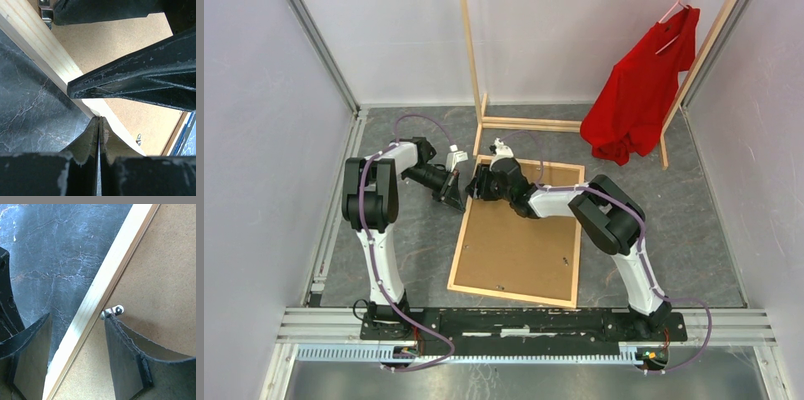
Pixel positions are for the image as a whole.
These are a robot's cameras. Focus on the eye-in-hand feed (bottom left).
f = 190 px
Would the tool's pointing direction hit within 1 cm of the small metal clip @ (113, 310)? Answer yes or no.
no
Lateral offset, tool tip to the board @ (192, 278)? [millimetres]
79 mm right
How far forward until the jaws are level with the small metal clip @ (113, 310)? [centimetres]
0.8 cm
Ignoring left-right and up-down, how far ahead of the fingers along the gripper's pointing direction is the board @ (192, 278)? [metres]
0.010 m
